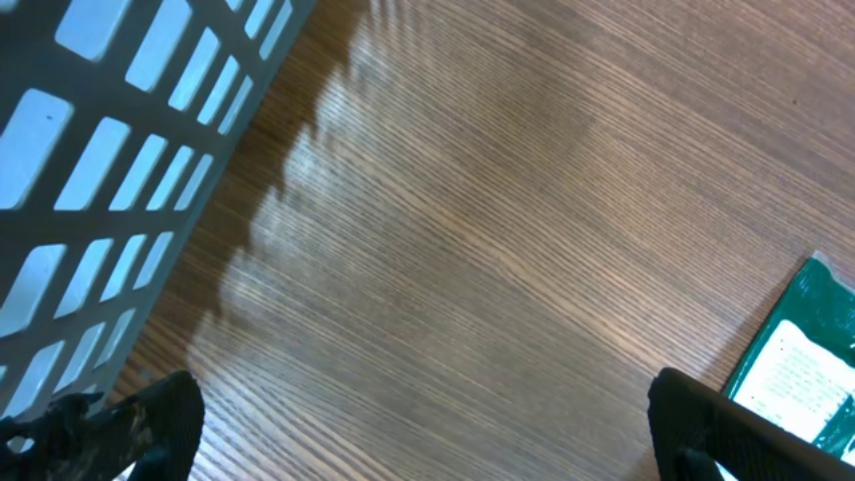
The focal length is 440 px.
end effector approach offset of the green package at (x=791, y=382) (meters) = 0.108
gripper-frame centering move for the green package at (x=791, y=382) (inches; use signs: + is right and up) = (7.9, -4.0)
